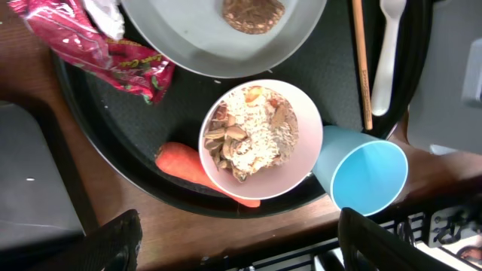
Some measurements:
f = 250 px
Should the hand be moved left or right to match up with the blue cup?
Right
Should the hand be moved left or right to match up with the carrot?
Left
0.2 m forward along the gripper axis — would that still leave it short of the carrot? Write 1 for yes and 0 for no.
0
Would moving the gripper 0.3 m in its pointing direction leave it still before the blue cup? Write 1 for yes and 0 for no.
0
